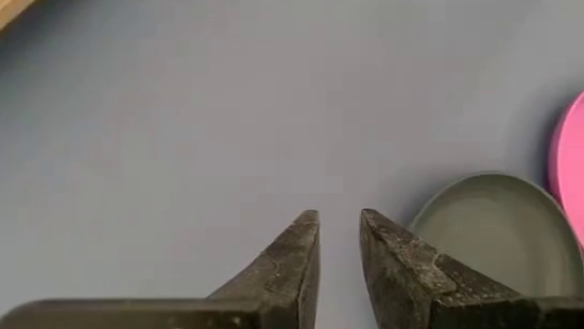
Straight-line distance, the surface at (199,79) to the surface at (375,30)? roughly 15.0 cm
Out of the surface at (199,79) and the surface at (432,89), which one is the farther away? the surface at (432,89)
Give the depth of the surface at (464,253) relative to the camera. roughly 28.6 cm
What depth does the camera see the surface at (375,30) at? roughly 28.7 cm
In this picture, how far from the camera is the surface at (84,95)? roughly 23.0 cm
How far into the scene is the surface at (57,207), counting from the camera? roughly 22.2 cm
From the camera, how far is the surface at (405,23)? roughly 29.6 cm
